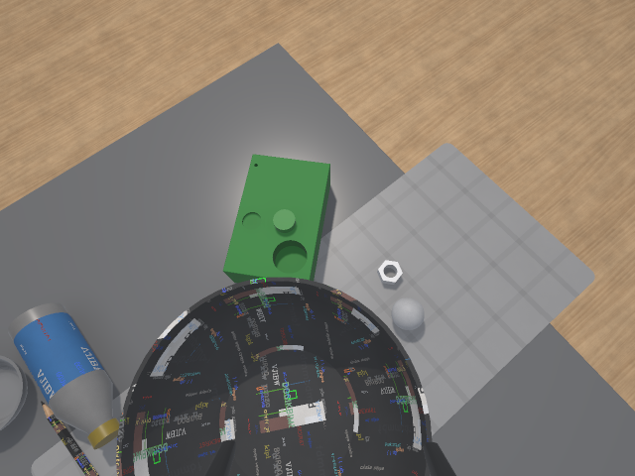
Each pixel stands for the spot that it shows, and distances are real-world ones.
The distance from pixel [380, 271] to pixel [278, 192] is 15.4 centimetres.
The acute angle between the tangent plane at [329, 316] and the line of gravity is 23 degrees.
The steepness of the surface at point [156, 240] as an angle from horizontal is 0 degrees.
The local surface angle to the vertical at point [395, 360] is 8 degrees.
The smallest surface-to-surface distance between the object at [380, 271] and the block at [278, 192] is 7.6 centimetres.
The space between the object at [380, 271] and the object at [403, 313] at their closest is 2.1 centimetres.
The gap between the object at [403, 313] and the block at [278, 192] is 9.7 centimetres.
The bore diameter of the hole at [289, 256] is 3.9 centimetres.
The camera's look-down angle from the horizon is 70 degrees.
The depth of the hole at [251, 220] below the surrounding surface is 0.3 centimetres.
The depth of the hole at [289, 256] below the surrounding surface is 2.0 centimetres.
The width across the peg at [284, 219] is 2.5 centimetres.
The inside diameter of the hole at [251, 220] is 2.2 centimetres.
